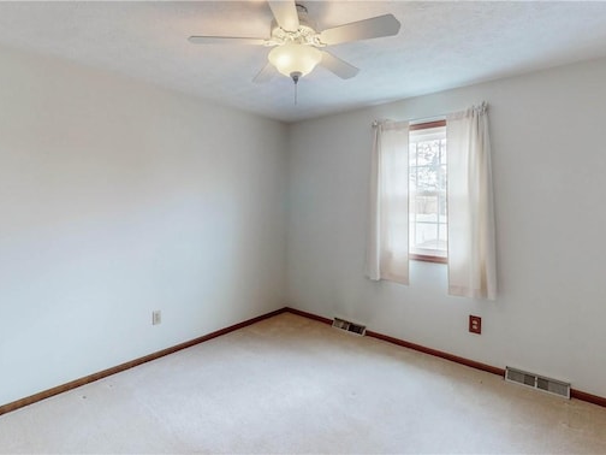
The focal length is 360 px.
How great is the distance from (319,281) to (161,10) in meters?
2.83

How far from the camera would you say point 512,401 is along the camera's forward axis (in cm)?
234

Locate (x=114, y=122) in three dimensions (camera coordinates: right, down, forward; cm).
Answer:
(-140, -78, 263)

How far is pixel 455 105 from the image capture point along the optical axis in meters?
2.87

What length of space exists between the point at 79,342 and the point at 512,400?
9.79 ft

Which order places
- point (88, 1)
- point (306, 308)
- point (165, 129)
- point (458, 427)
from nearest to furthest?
point (88, 1), point (458, 427), point (165, 129), point (306, 308)

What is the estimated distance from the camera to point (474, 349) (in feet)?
9.32

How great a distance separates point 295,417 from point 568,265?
2.06 m

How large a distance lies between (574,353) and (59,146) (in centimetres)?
372

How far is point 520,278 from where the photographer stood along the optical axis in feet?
8.58

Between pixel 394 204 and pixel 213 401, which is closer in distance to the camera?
pixel 213 401

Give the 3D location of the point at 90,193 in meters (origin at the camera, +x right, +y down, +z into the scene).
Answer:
(-1.52, -0.25, 2.53)

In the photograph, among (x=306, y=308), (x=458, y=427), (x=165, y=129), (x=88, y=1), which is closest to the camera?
(x=88, y=1)

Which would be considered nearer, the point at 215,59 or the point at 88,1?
the point at 88,1

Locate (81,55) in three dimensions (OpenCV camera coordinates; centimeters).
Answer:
(-143, -111, 228)

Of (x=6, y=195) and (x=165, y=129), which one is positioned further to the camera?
(x=165, y=129)

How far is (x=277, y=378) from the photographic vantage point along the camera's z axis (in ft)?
8.63

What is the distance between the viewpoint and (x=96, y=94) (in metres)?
2.53

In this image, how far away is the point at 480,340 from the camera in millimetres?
2809

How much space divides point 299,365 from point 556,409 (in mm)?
1720

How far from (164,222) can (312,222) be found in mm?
1572

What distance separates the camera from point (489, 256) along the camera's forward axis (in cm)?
265

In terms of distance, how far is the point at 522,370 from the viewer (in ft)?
8.59
